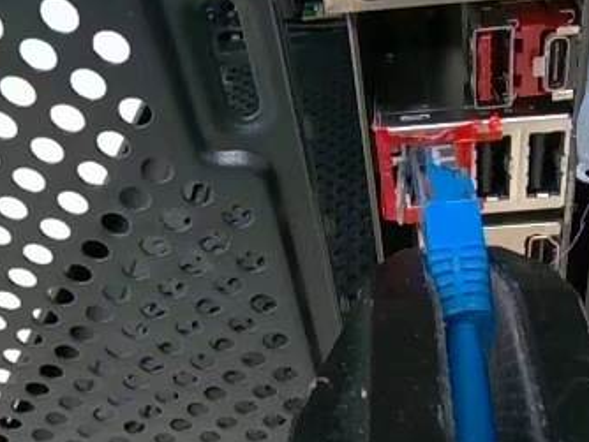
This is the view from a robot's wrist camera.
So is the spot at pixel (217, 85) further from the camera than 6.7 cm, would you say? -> yes
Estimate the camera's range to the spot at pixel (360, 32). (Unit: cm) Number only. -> 11
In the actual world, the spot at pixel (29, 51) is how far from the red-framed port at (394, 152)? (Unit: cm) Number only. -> 6
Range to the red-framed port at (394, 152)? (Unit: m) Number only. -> 0.12
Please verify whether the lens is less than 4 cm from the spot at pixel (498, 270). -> no
